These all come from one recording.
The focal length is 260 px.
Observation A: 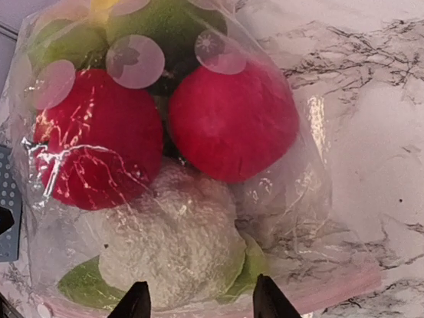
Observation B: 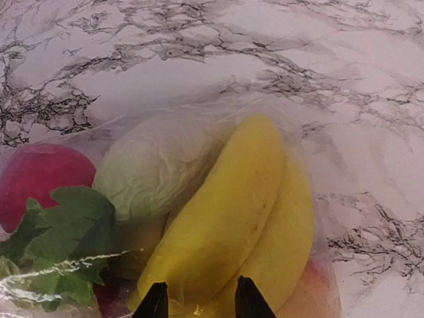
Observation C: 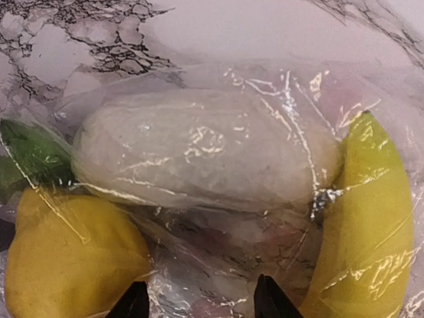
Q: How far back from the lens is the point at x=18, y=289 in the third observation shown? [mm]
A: 81 mm
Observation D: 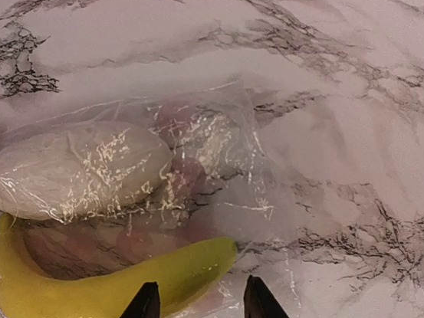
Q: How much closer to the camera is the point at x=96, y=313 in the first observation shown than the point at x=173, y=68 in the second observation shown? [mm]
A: 111 mm
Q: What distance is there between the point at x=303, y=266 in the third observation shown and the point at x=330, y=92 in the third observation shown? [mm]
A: 103 mm
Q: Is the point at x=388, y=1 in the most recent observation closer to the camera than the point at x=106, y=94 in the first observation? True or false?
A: false
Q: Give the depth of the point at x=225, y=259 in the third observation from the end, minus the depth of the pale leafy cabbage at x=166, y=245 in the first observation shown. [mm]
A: -24 mm
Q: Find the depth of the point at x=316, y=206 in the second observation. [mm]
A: 207 mm
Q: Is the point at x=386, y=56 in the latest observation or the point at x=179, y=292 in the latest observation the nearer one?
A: the point at x=179, y=292 in the latest observation
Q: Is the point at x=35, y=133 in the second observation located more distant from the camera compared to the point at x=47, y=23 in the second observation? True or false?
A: false
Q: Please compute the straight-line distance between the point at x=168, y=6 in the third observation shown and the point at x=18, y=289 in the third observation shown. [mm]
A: 181 mm
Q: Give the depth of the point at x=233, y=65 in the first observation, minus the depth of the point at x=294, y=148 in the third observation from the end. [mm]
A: -103 mm
